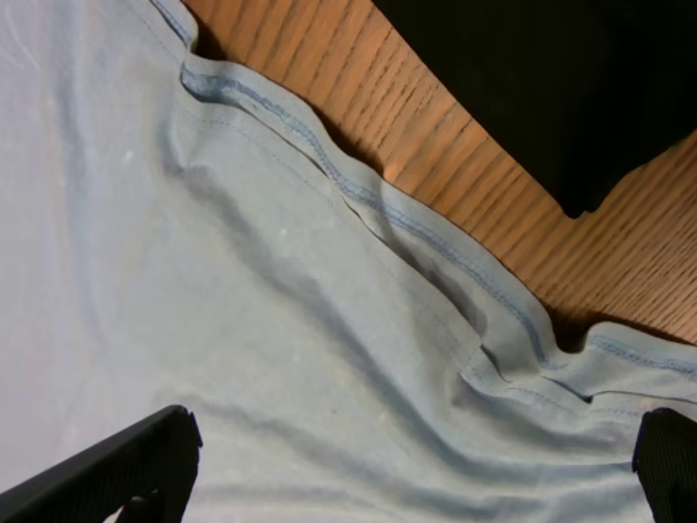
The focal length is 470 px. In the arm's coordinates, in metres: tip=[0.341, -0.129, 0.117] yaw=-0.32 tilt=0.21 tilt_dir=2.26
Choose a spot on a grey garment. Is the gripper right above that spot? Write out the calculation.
Grey garment: at (204, 269)
Going straight down, the gripper lands at: (466, 252)
Offset right in the image ≈ -0.133 m
Offset up in the image ≈ -0.017 m
Image right, in the arm's axes = (cos(yaw), sin(yaw)) = (cos(-0.32), sin(-0.32)) = (0.949, -0.315)
Image up, in the arm's axes = (-sin(yaw), cos(yaw)) = (0.315, 0.949)
Move = offset right × image right + offset up × image up = -0.133 × (0.949, -0.315) + (-0.017) × (0.315, 0.949) = (-0.132, 0.026) m
Goal = tip + move = (0.341, -0.129) + (-0.132, 0.026) = (0.209, -0.103) m
Distance to move = √((-0.132)² + 0.026²) = 0.135 m
Lined up (within 0.02 m)? 0.135 ≥ 0.02, so no
